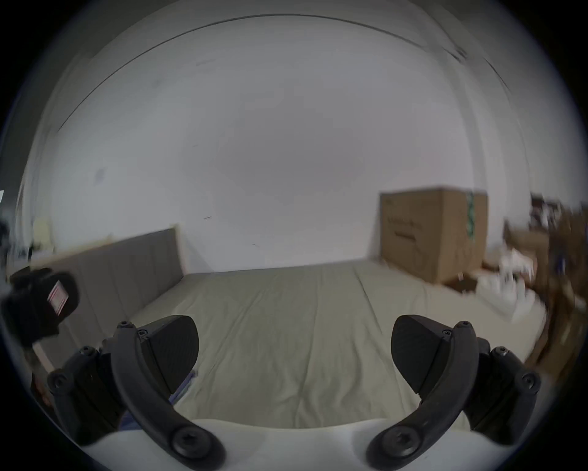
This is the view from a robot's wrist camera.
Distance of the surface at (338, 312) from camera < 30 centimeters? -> No
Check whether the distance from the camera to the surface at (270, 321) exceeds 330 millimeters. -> Yes
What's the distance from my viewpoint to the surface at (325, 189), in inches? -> 45.5 inches
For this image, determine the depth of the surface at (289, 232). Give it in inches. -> 46.8 inches
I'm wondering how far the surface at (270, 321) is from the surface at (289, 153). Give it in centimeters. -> 101.3 centimeters
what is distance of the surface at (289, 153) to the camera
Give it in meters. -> 1.102 meters
